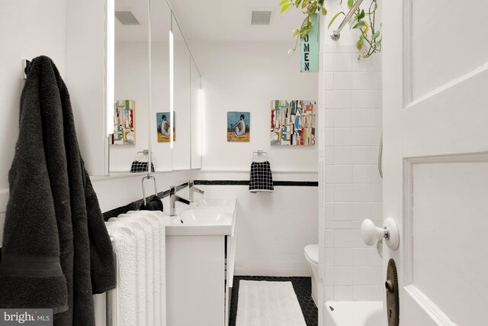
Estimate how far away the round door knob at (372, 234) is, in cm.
62.4
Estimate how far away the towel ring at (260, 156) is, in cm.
291.6
